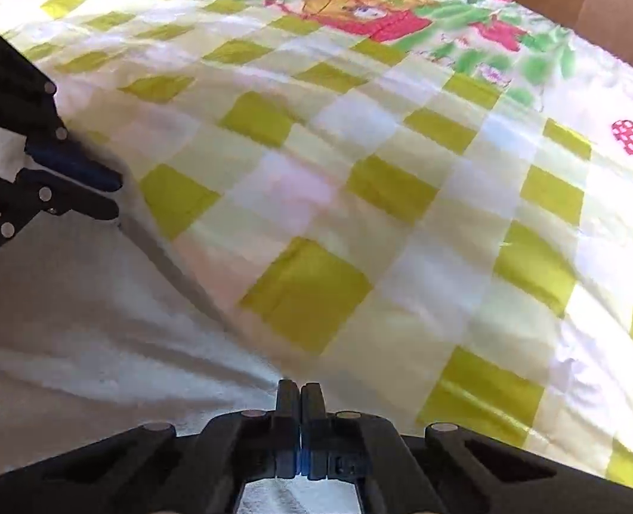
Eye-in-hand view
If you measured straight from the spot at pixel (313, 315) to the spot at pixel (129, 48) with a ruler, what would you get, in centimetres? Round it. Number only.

38

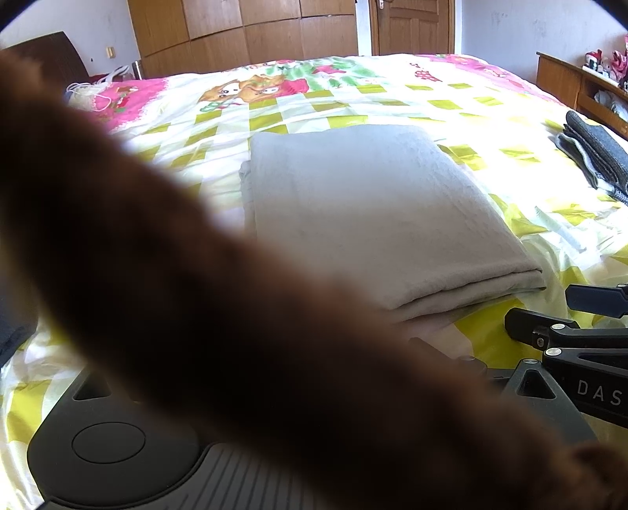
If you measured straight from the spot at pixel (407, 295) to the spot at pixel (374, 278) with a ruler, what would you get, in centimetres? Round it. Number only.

2

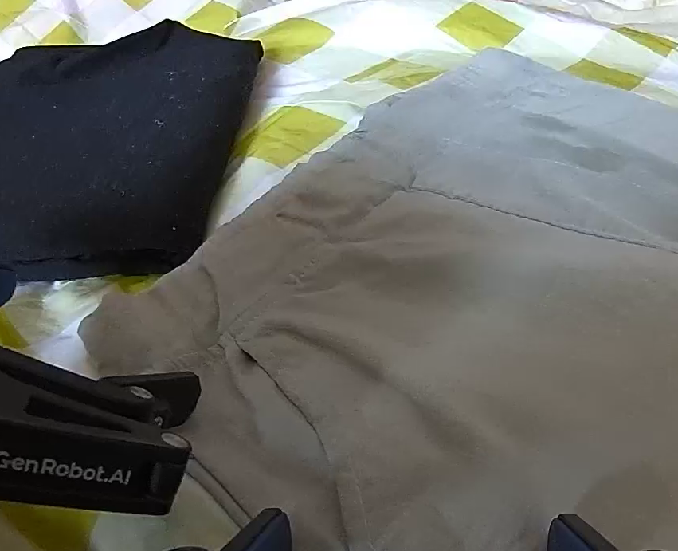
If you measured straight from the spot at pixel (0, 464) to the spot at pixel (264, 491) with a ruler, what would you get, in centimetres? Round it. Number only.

9

